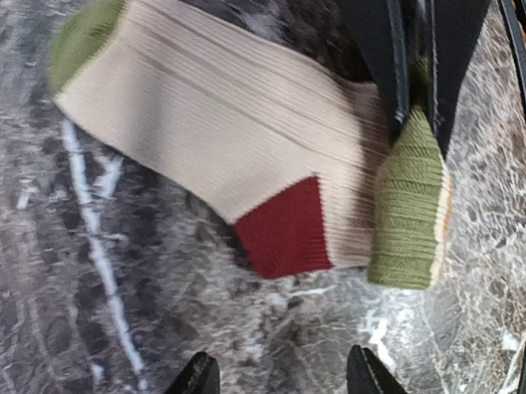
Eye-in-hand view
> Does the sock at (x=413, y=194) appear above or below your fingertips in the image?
Above.
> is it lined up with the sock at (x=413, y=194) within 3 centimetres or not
No.
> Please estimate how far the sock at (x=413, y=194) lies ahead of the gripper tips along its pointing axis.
Roughly 1.2 inches.
